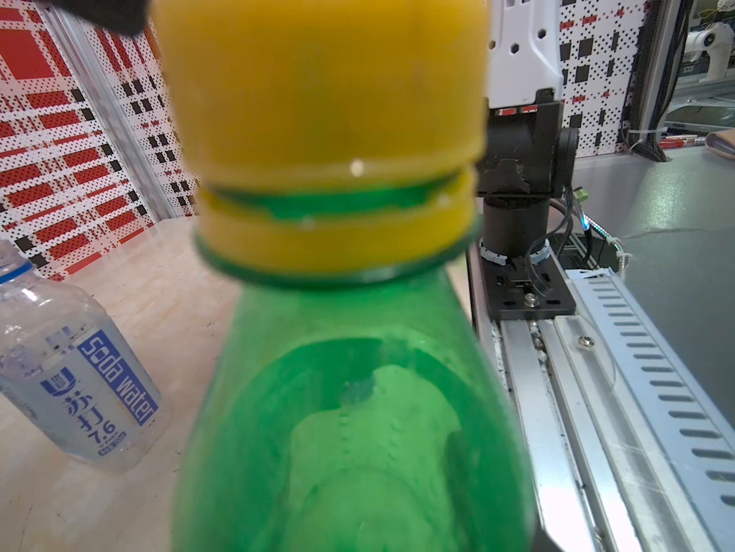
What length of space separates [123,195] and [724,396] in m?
0.98

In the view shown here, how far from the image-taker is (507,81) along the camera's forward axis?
23.3 centimetres

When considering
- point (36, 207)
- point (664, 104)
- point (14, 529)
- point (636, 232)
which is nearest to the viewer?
point (14, 529)

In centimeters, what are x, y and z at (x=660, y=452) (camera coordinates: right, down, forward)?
(16.9, 9.5, 18.0)

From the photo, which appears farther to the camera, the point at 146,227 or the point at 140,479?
the point at 146,227

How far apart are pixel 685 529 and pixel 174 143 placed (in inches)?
35.70

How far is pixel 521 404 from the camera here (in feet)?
0.72

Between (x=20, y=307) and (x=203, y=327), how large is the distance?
185 mm

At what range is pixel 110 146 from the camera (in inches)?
27.20

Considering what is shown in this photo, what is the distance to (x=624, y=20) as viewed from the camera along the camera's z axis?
47.0 centimetres

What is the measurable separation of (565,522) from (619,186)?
0.46 meters

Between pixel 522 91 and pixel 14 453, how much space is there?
496 millimetres

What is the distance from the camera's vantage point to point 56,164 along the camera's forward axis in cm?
60.2

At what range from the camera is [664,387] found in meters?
0.21

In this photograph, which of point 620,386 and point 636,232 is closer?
point 620,386

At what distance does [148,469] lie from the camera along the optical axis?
22.7 centimetres

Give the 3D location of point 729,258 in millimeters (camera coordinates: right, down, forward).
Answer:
(342, -15, 293)

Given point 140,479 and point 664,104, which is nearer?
point 140,479

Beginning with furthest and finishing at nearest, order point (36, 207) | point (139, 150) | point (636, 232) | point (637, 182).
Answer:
point (139, 150), point (36, 207), point (637, 182), point (636, 232)

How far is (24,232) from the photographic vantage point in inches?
21.98

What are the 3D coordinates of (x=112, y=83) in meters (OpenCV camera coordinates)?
(-0.548, -0.387, 0.659)

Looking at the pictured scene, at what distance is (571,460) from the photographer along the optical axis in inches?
7.37

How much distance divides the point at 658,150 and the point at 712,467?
1.756ft
